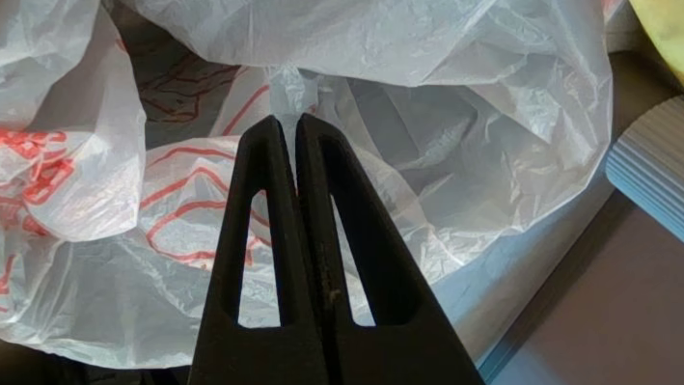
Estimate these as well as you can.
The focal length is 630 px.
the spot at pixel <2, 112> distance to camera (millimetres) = 158
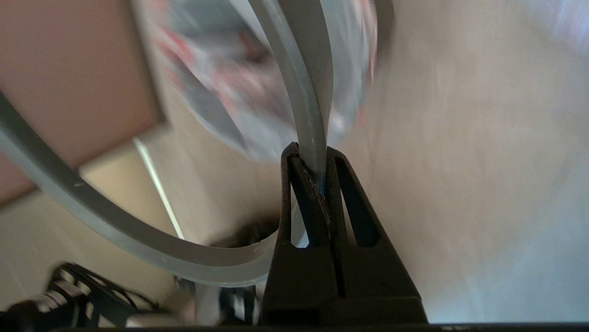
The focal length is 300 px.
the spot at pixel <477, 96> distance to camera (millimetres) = 477
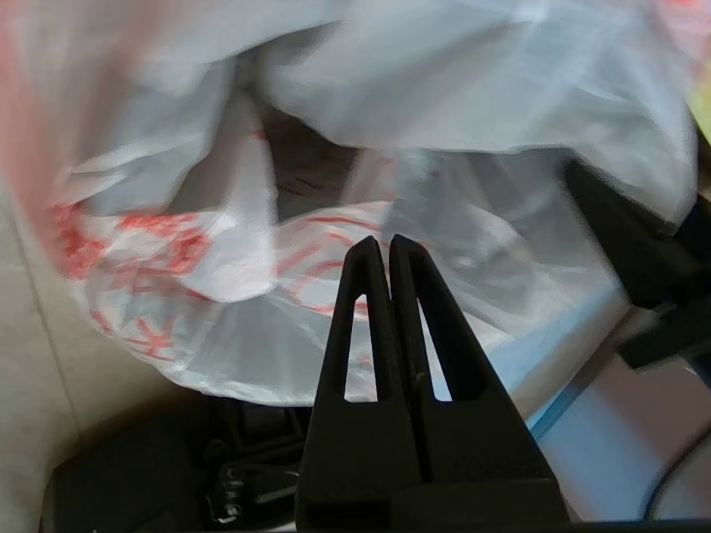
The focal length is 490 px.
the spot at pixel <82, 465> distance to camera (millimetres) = 586
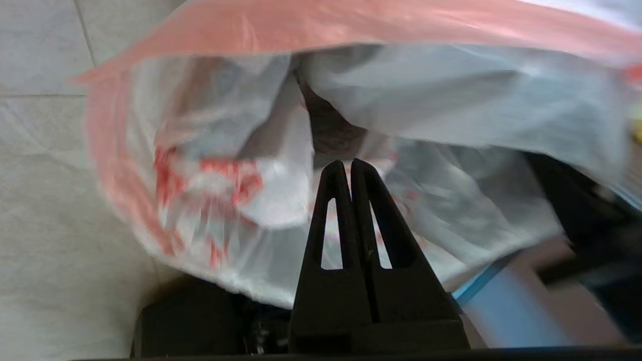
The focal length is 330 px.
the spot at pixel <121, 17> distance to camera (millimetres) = 316
